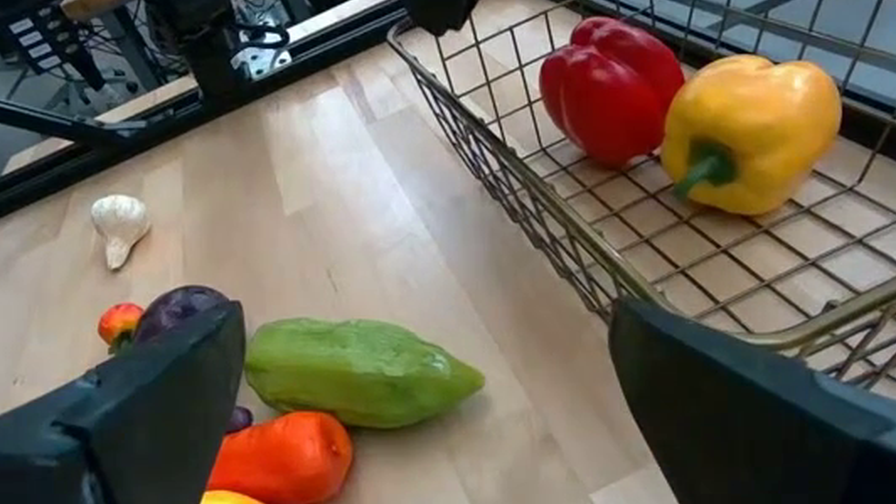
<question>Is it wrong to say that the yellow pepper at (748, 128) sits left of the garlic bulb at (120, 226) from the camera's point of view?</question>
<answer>Yes</answer>
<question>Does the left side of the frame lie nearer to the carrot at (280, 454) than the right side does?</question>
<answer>Yes</answer>
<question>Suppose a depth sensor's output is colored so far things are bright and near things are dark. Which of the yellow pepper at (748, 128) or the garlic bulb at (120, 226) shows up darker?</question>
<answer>The yellow pepper</answer>
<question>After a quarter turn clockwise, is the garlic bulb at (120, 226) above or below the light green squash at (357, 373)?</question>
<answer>Above</answer>
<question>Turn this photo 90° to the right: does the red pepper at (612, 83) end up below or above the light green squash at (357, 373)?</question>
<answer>Below</answer>
